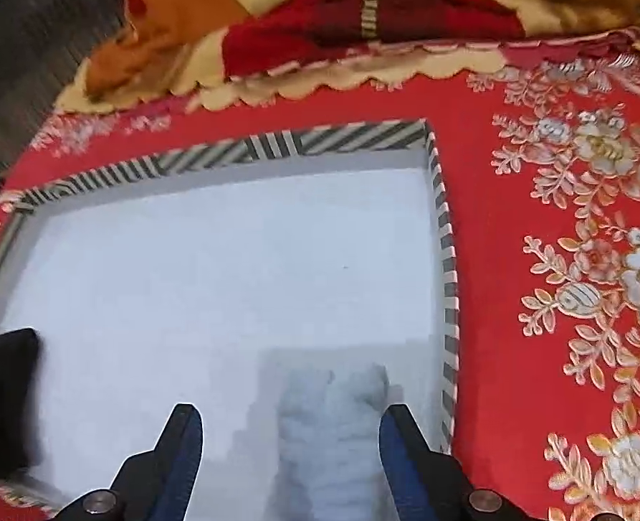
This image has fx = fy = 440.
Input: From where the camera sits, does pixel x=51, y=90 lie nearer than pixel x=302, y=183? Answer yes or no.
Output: no
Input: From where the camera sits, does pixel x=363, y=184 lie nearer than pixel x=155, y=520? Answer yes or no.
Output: no
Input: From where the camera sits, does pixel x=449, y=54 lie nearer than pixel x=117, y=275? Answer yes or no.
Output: no
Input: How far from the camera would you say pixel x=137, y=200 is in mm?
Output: approximately 314 mm
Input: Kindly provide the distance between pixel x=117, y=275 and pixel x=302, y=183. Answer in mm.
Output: approximately 137 mm
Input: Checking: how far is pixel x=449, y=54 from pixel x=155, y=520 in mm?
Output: approximately 374 mm
